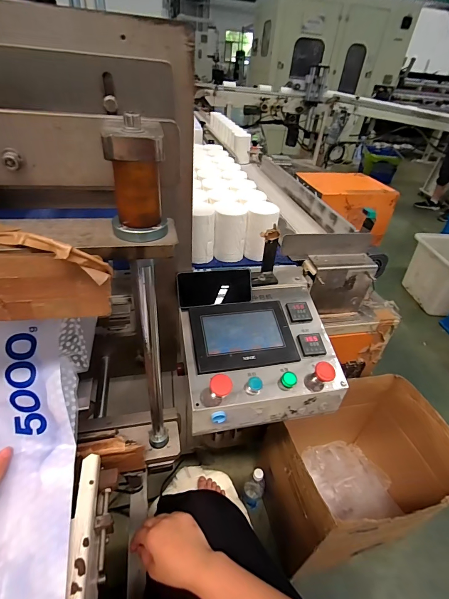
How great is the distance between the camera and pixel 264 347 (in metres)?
0.635

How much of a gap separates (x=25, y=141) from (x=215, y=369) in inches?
17.24

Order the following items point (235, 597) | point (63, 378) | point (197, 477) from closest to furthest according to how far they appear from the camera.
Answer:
point (235, 597) → point (63, 378) → point (197, 477)

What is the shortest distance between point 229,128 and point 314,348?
4.842 ft

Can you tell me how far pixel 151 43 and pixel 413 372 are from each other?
2.163 m

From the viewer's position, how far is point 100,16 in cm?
41.0

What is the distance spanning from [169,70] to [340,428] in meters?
1.315

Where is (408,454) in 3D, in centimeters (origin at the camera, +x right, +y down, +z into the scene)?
(63.8, 53.9, 108.1)

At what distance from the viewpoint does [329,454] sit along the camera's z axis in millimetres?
1269

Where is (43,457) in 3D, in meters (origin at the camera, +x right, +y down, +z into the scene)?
(-0.234, 0.204, 0.404)

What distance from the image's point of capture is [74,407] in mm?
461

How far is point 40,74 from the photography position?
424 mm

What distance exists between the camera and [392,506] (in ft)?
3.764

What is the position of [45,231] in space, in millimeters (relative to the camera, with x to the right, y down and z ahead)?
(-170, -65, 294)

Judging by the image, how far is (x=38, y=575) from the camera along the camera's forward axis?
0.314 m

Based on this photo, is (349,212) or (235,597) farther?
(349,212)

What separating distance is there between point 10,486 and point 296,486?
0.710m

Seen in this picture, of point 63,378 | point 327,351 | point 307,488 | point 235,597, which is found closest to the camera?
point 235,597

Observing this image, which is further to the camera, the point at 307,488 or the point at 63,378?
the point at 307,488

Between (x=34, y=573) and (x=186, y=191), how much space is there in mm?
547

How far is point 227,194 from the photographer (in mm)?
867

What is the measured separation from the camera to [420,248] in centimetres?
224.8

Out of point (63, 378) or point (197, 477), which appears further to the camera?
point (197, 477)
